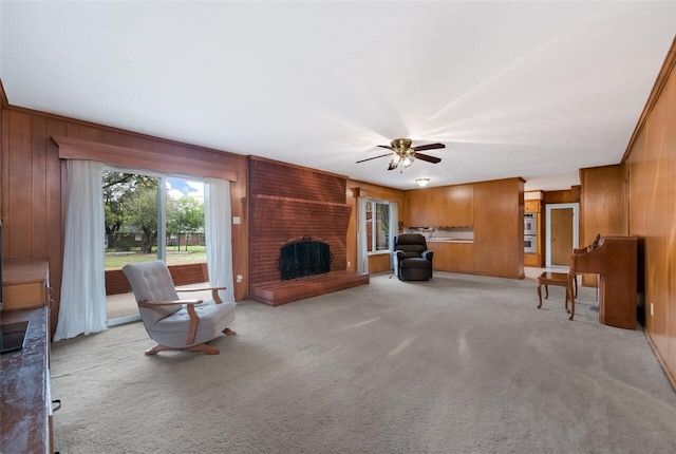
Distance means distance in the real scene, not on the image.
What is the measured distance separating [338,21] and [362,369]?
2.58 metres

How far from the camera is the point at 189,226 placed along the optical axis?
4477mm

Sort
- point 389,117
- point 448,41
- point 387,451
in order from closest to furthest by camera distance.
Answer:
point 387,451 → point 448,41 → point 389,117

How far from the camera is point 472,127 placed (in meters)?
3.50

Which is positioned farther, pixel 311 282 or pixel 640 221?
pixel 311 282

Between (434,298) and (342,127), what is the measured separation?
10.8ft

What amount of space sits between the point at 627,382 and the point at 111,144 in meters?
5.64

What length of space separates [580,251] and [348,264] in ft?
14.1

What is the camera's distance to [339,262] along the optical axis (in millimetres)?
6508

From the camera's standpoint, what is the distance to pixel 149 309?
2.82 m

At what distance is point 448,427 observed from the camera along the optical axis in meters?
1.78

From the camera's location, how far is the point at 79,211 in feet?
10.8

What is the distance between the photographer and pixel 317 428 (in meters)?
1.78

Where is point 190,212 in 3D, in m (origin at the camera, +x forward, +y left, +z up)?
(4.48, 2.27, 0.22)

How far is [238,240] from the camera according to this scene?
4816 millimetres

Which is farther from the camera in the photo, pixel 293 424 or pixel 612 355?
pixel 612 355

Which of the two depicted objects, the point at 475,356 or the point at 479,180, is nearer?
the point at 475,356

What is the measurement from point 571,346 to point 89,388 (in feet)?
14.3

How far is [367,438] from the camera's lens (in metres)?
1.69

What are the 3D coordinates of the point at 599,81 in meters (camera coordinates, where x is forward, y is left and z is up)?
(2.45, -2.20, 1.22)

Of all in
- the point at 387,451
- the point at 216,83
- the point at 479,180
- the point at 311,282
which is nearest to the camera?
the point at 387,451

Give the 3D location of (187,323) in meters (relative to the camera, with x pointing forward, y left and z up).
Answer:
(2.77, 1.43, -0.92)

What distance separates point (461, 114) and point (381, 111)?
2.83ft
